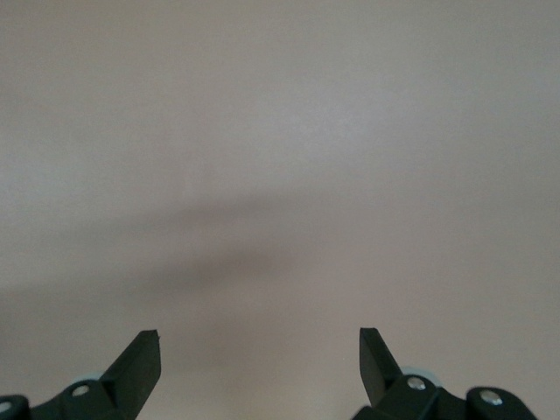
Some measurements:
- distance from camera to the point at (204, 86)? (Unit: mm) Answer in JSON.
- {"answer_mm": 518}
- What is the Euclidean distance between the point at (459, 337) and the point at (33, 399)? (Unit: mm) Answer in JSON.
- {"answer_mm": 762}
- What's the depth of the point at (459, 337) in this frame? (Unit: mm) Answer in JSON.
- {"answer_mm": 580}
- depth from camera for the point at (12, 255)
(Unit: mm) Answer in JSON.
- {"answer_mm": 562}
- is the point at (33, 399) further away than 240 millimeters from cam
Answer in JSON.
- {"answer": true}
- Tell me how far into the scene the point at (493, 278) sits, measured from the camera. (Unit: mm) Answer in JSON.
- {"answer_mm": 564}
